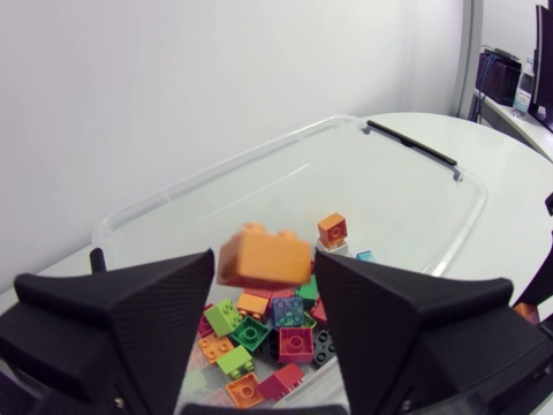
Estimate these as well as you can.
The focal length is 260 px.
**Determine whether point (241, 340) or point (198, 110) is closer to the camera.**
point (241, 340)

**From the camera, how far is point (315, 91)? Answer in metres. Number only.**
0.555

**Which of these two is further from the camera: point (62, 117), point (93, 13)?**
point (62, 117)

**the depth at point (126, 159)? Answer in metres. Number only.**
0.375

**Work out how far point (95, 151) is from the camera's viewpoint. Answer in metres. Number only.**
0.333

